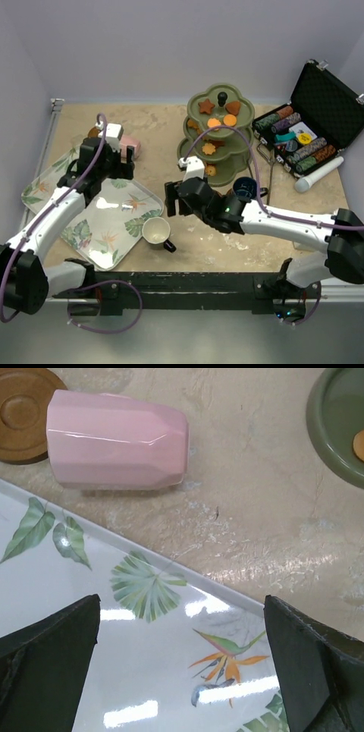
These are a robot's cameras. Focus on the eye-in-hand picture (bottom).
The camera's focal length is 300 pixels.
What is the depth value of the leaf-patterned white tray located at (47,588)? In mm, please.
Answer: That's 282 millimetres.
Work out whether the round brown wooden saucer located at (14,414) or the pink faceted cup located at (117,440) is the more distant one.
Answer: That would be the round brown wooden saucer.
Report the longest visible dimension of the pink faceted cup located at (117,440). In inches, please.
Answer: I'd put the pink faceted cup located at (117,440) at 4.4 inches.
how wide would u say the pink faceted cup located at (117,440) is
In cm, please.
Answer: I'd estimate 7.8 centimetres.
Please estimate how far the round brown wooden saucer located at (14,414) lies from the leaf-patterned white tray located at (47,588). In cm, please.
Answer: About 18.5 centimetres.
